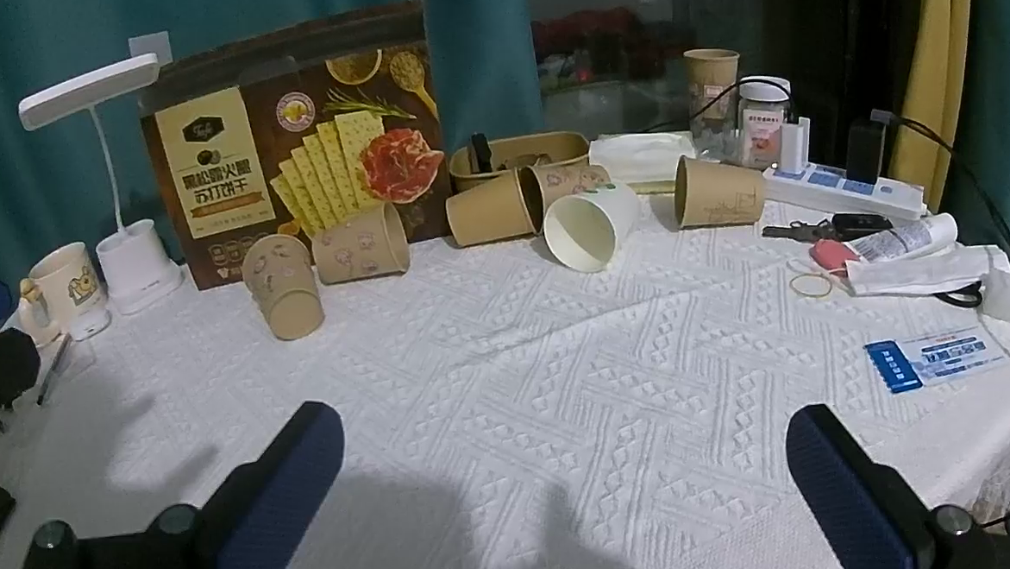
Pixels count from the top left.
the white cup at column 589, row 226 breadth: 3.0 in
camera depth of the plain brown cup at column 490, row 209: 21.0 in
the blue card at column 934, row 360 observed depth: 12.9 in
